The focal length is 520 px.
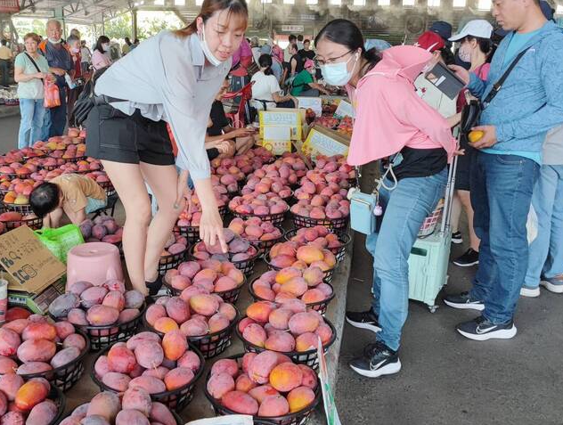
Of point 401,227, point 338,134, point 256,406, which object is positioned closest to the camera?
point 256,406

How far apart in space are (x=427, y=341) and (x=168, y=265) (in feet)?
4.77

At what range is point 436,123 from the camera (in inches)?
85.4

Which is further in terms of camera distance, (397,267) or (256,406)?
(397,267)

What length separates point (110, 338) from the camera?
201 cm

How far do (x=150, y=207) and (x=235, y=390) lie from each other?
3.46 feet

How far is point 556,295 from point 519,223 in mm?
1170

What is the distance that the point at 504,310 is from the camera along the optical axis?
9.16ft

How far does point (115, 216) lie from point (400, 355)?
2.85m

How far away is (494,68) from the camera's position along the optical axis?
2.70 m

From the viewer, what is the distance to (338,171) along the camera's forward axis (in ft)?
13.6

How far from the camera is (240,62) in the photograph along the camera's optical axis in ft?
19.9

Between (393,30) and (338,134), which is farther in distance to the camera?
(393,30)

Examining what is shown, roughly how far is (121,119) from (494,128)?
5.63 feet

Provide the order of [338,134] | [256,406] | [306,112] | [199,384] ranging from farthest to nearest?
1. [306,112]
2. [338,134]
3. [199,384]
4. [256,406]

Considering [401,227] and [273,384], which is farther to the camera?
[401,227]

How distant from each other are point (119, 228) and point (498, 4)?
93.5 inches

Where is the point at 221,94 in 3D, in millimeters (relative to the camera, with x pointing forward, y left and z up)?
(5795, 674, 1312)

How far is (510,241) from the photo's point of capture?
8.59 feet

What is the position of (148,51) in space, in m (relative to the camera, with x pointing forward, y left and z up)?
(2.05, 0.53, 0.64)

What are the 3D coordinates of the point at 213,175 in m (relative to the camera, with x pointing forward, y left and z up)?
(4.19, 0.55, 0.30)

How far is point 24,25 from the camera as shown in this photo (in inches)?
1160

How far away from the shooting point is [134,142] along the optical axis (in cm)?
224
